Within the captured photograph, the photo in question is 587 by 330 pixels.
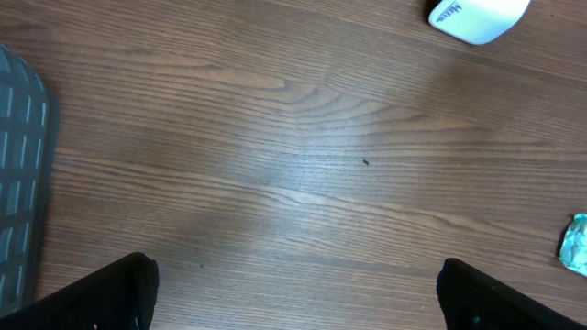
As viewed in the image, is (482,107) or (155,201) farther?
(482,107)

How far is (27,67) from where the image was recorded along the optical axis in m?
0.246

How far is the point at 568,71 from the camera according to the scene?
1.350 ft

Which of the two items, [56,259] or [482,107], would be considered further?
[482,107]

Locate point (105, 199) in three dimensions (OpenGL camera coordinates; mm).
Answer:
(-197, -35, -308)

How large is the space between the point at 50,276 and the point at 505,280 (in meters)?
0.532

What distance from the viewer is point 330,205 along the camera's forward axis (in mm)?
348

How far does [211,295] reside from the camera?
0.323m

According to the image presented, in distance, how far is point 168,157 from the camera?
1.048 ft

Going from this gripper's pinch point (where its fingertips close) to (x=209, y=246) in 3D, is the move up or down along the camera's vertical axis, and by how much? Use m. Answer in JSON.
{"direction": "down", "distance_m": 0.054}

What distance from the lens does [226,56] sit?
332mm

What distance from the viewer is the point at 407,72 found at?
36.9 centimetres

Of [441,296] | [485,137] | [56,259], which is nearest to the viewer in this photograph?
[441,296]

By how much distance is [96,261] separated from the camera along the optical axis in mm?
305

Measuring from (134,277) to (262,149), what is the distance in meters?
0.256

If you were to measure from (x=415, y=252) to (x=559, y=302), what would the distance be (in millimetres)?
227

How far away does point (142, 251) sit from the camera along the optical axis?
12.30 inches

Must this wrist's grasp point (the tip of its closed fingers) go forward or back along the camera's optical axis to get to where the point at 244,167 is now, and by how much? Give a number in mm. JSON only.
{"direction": "forward", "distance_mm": 237}

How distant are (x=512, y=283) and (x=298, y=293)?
11.26 inches

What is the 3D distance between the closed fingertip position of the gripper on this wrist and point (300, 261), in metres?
0.257

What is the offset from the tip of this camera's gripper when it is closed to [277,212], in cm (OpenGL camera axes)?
(-1.9, -1.8, -24.2)

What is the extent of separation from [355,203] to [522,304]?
11.41 inches

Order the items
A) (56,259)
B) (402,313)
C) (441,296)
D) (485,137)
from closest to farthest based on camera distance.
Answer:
(441,296) < (56,259) < (402,313) < (485,137)

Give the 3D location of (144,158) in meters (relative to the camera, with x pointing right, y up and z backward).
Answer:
(-0.160, 0.009, -0.315)

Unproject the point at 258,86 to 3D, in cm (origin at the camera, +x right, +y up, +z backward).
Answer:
(-4.1, 9.0, -33.7)

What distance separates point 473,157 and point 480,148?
0.048 ft

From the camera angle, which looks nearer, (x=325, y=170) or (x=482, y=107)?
(x=325, y=170)
